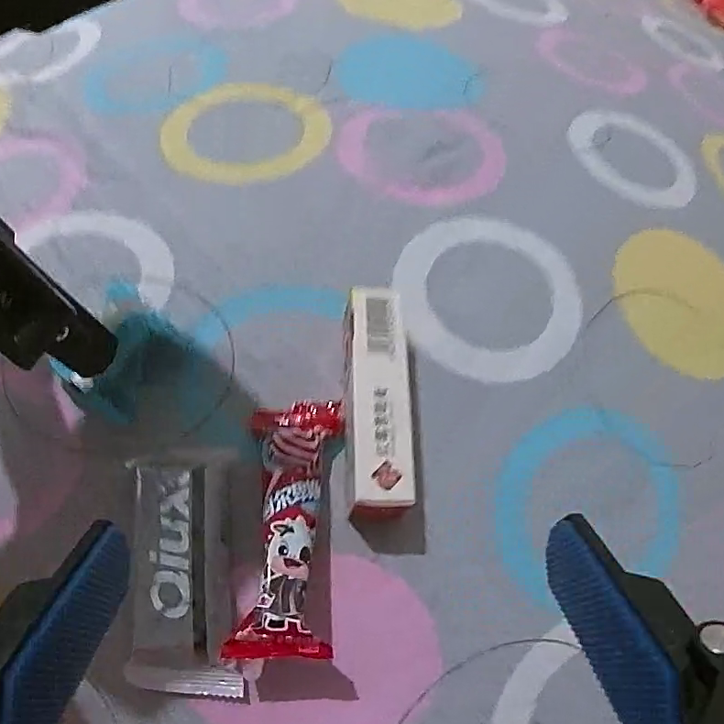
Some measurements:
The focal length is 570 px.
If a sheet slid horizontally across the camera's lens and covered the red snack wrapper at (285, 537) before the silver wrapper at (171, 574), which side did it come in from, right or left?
right

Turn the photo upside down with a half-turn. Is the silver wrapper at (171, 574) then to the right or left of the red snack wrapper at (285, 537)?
right

